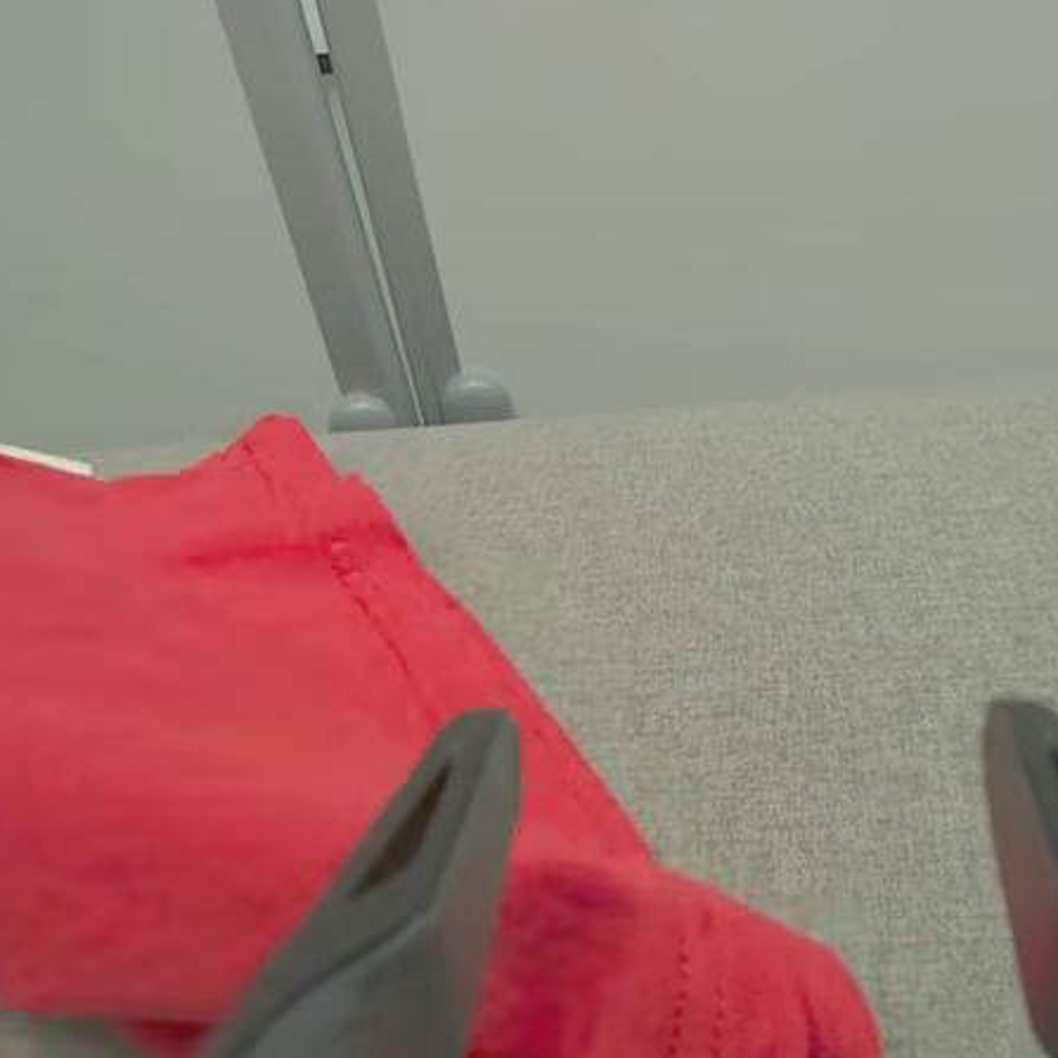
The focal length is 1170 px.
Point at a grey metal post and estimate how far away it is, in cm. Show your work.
Pixel: (332, 178)
Opposite edges: (256, 130), (397, 89)
Apparent size = √((397 - 256)² + (130 - 89)²) = 147 px
Actual size ≈ 7.6 cm
Depth = focal length × actual size / apparent size = 1170 × 7.6 / 147 = 60.5 cm
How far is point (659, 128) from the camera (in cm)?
60.3
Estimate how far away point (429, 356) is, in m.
0.680
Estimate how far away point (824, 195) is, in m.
0.621
